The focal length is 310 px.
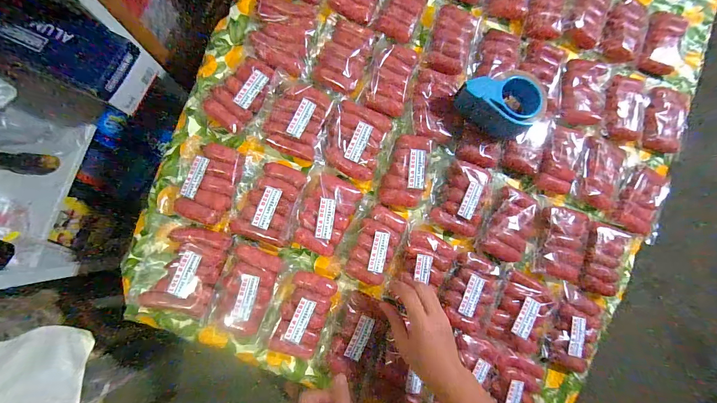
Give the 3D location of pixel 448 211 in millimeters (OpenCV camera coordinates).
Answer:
(163, 18, 556)

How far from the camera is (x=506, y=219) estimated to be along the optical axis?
22.15 inches

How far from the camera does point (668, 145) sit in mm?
628

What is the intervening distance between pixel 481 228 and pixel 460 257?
65mm

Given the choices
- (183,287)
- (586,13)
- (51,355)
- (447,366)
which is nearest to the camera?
(447,366)

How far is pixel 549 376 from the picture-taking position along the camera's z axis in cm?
56.1

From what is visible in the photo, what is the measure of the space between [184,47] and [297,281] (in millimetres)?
696

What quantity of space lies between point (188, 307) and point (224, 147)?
26.6 centimetres

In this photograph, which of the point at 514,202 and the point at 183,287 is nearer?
the point at 183,287

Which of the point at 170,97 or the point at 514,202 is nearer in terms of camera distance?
the point at 514,202

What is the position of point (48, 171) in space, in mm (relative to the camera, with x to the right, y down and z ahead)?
(-581, -56, 576)

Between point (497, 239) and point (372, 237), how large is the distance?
23.1 centimetres

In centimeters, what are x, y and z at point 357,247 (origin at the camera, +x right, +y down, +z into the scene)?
(-0.2, 7.9, 52.5)

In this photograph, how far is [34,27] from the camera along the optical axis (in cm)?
50.2

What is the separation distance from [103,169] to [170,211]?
1.539 feet

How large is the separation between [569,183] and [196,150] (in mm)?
674

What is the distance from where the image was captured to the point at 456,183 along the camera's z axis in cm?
56.1

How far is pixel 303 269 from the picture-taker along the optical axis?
530mm

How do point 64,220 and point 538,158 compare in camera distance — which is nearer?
point 538,158

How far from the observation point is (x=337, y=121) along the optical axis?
54.0 cm

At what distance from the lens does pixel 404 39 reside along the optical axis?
1.911ft

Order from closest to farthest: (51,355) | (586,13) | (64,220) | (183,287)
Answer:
1. (183,287)
2. (51,355)
3. (586,13)
4. (64,220)

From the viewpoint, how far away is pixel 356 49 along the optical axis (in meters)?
0.565
